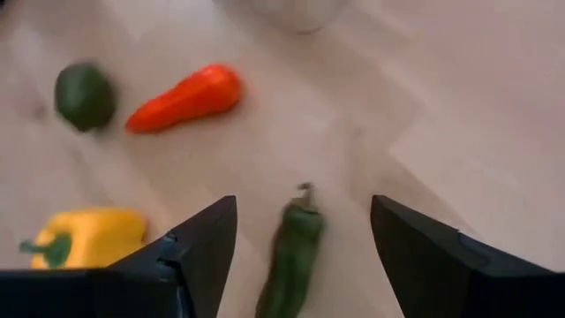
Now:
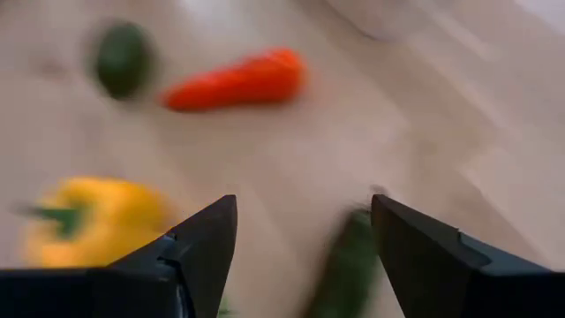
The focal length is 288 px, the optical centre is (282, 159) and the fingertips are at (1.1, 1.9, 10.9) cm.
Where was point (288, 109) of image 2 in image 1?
[232, 117]
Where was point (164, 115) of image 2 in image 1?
[130, 140]
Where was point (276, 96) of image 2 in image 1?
[219, 108]
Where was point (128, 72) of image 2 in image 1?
[89, 107]
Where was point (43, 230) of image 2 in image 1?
[39, 260]
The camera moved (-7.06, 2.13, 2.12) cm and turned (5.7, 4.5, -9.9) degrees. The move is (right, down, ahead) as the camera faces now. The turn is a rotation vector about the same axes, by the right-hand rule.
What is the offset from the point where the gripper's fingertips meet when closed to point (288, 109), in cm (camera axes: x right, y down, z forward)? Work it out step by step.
In image 1: (232, 117)
Lens distortion: small
Corrected for the turn = (232, 117) rotated by (-5.7, -4.5, 9.9) degrees = (215, 135)
Parallax in x = 215 − 288 = -73 px
Pixels from centre = 215 − 282 = -67 px
Depth = (focal length × move right − pixels from centre × move ahead) / parallax = (288 × (-7.06) − (-67) × 2.12) / (-73) = (-2033.28 − (-142.04)) / (-73) = -1891.24 / (-73) = 25.9 cm
Right of the camera = (x − centre x) × depth / focal length = (288 − 282) × 25.9 / 288 = 0.5 cm
Down from the camera = (y − centre y) × depth / focal length = (109 − 159) × 25.9 / 288 = -4.5 cm
Offset = (right, down, depth) − fingertips = (0.5, -4.5, 25.9) − (1.1, 1.9, 10.9) = (-0.6, -6.4, 15.0) cm
Is that point where the fingertips would close? no
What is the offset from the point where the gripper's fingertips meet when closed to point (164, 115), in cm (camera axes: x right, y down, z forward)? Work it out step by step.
In image 1: (130, 140)
Lens distortion: small
Corrected for the turn = (130, 140) rotated by (-5.7, -4.5, 9.9) degrees = (104, 139)
Parallax in x = 104 − 164 = -60 px
Pixels from centre = 104 − 282 = -178 px
Depth = (focal length × move right − pixels from centre × move ahead) / parallax = (288 × (-7.06) − (-178) × 2.12) / (-60) = (-2033.28 − (-377.36)) / (-60) = -1655.92 / (-60) = 27.6 cm
Right of the camera = (x − centre x) × depth / focal length = (164 − 282) × 27.6 / 288 = -11.3 cm
Down from the camera = (y − centre y) × depth / focal length = (115 − 159) × 27.6 / 288 = -4.2 cm
Offset = (right, down, depth) − fingertips = (-11.3, -4.2, 27.6) − (1.1, 1.9, 10.9) = (-12.4, -6.1, 16.7) cm
Is that point where the fingertips would close? no
